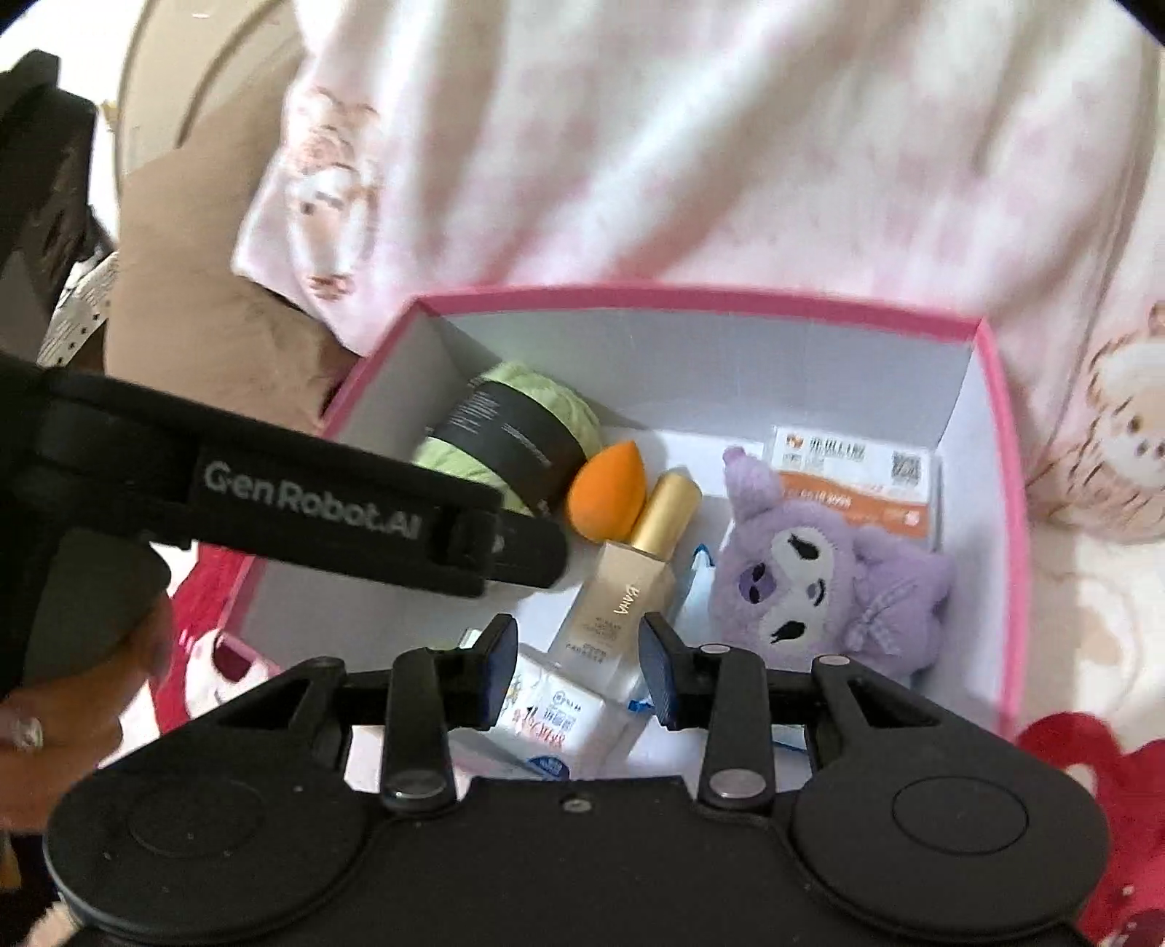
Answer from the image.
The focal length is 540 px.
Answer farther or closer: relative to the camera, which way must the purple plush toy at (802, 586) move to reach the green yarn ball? farther
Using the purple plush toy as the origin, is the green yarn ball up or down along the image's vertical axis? up
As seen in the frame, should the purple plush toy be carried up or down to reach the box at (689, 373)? up
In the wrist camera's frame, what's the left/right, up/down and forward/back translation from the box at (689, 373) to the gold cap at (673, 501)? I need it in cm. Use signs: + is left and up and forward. 1.0, -6.3, -0.3
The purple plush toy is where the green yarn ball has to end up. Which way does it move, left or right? right
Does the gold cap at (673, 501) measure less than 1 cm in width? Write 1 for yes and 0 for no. 0
